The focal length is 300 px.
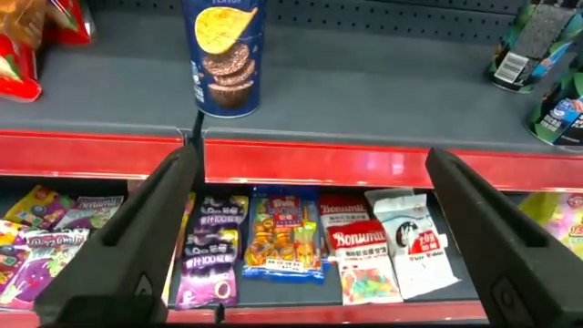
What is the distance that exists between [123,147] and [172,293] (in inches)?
15.54

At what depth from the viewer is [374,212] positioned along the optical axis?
0.699 m

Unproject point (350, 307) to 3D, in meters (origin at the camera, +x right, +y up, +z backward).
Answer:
(0.118, -0.274, -0.583)

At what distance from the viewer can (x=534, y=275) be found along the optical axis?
2.73 inches

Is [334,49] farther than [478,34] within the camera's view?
No

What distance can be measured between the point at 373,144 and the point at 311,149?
2.39 inches

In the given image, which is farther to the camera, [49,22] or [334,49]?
[334,49]

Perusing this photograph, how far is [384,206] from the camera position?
27.59 inches

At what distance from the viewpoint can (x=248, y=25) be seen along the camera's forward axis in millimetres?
232

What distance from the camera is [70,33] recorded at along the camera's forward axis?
348mm

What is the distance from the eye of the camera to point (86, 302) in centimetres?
6.2

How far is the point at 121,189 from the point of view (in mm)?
708

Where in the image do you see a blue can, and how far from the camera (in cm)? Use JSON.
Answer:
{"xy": [224, 55], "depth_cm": 24.4}

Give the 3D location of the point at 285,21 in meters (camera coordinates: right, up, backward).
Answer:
(-0.009, 0.271, -0.544)

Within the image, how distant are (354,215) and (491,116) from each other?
0.406 meters

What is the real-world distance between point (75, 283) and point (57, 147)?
244mm

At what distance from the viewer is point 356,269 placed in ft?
2.012

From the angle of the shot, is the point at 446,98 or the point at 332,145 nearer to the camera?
the point at 332,145
